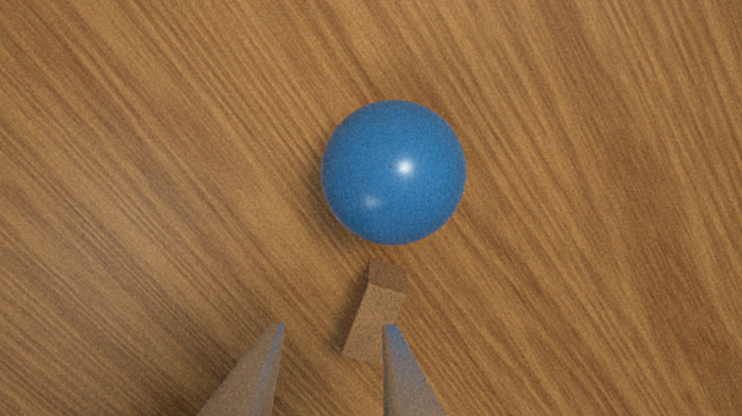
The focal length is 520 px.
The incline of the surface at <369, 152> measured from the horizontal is 39 deg.
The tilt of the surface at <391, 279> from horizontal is 90 deg.
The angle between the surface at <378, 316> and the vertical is 90 deg.
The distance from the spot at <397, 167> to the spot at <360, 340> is 122 mm.
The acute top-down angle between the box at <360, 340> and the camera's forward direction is 14 deg.
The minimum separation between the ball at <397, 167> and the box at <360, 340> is 32 mm.
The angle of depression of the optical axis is 65 deg.
